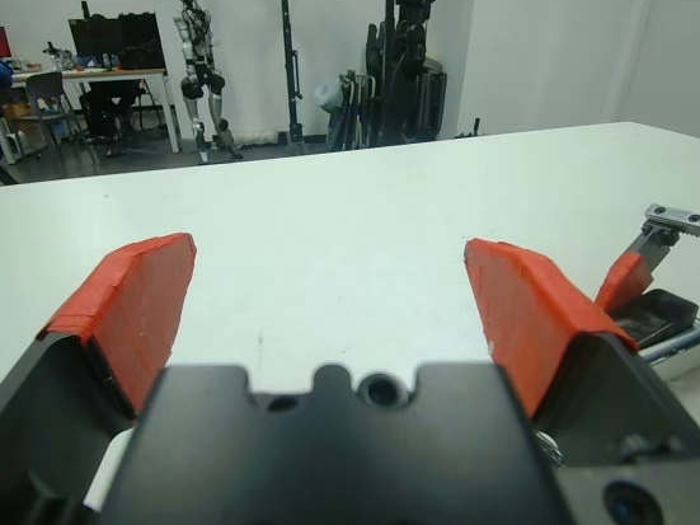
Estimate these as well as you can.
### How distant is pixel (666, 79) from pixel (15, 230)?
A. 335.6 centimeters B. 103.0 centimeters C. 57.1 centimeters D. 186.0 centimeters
A

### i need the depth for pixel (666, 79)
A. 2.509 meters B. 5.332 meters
A

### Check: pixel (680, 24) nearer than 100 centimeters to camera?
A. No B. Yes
A

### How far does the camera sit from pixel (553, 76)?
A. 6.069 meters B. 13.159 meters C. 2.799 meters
C

